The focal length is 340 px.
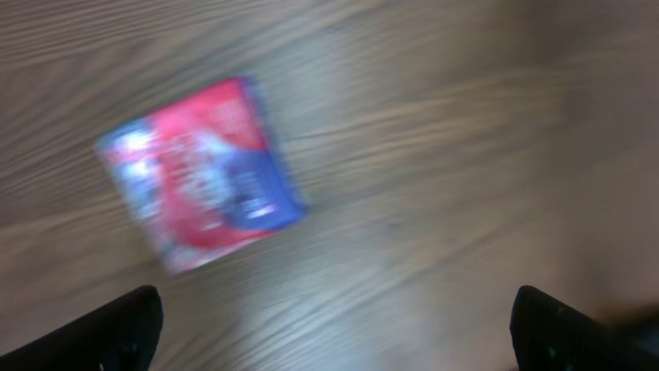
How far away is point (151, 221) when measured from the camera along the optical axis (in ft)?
0.87

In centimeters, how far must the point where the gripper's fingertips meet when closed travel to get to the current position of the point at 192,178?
20.1

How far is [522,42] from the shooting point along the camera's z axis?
35.9 centimetres

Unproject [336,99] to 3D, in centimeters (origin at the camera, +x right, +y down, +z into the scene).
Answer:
(0.6, -8.6, 33.1)

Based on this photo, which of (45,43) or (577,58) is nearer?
(45,43)

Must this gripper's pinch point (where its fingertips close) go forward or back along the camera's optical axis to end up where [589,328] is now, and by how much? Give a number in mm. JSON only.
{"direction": "back", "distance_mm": 27}

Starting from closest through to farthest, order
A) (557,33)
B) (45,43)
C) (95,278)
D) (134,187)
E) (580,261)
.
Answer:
(134,187)
(45,43)
(95,278)
(557,33)
(580,261)

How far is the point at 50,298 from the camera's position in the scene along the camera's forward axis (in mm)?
310

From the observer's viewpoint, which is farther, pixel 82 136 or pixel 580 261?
pixel 580 261

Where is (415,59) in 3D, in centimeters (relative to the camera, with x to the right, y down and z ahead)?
(8.7, -13.0, 34.0)

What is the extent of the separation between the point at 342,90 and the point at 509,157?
0.20m

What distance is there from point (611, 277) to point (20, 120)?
0.67 m

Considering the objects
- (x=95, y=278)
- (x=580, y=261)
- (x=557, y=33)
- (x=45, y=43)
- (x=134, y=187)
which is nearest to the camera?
(x=134, y=187)

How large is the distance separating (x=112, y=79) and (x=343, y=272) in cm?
28.6

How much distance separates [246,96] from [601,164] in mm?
421

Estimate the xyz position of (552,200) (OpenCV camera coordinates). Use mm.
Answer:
(265, 17, 396)

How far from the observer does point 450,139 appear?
36.0 centimetres

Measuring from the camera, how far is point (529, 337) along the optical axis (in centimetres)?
8.0

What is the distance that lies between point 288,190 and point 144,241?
0.15 m

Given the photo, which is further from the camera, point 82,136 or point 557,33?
point 557,33

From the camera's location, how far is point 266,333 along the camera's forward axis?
1.165 feet

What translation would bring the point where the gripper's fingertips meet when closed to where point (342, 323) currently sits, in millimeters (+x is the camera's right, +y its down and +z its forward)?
(14, 117, 274)

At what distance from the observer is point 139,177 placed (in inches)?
10.11

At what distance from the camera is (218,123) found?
0.848 ft

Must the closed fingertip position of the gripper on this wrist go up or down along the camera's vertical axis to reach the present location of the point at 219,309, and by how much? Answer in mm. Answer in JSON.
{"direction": "down", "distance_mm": 93}

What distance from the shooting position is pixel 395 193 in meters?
0.36

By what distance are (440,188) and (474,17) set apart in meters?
0.18
